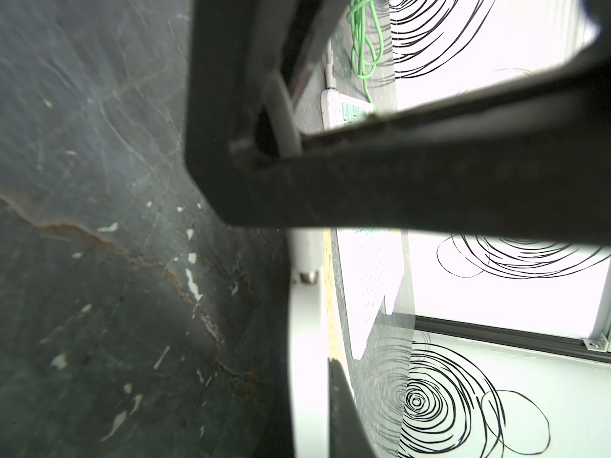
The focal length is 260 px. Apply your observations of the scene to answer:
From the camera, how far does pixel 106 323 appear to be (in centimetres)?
7.8

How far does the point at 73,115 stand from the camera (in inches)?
2.83

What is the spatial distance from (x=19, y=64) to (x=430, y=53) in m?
0.593

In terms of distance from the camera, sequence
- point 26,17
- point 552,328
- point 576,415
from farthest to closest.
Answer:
point 552,328
point 576,415
point 26,17

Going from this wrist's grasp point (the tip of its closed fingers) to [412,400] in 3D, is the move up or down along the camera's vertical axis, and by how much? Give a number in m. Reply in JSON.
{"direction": "down", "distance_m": 0.327}

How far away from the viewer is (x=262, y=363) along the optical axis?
138 millimetres

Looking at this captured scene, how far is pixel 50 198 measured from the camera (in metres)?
0.068

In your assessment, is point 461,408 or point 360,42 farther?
point 461,408

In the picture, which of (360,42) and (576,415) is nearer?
(360,42)

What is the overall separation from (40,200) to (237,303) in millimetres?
77

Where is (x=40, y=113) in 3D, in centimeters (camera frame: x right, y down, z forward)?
(-6.6, -2.7, 6.6)

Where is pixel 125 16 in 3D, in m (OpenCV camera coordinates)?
(-0.057, -0.063, 0.083)

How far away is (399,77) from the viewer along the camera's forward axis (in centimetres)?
52.1

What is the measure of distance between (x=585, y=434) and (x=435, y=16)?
30.93 inches

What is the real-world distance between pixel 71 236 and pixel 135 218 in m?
0.017

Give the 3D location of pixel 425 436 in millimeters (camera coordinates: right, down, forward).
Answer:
(254, 409, 533)

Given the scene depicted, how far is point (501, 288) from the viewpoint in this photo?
2.033 ft

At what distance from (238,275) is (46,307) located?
6.5 centimetres

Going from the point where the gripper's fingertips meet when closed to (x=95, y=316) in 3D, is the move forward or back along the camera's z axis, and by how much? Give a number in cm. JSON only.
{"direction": "back", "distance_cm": 1.9}

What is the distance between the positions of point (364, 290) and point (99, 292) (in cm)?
24.7

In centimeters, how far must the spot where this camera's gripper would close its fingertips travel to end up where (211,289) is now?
5.3

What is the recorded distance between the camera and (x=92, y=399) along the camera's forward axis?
7.5 centimetres

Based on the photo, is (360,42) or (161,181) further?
(360,42)

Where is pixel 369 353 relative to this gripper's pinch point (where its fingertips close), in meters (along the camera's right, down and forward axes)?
(0.076, 0.093, 0.219)

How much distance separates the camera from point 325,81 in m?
0.212

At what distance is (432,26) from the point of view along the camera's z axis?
467 mm

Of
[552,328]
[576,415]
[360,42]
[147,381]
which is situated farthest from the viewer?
[552,328]
